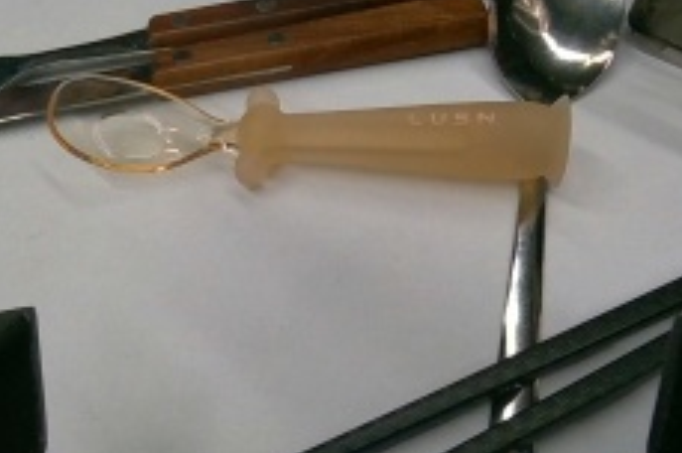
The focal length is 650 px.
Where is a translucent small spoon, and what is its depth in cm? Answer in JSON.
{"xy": [141, 129], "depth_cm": 18.0}
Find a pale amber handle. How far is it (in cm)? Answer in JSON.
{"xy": [477, 141], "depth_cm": 14.8}
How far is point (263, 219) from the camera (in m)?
0.159
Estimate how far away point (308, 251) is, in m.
0.151
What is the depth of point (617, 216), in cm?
15.0
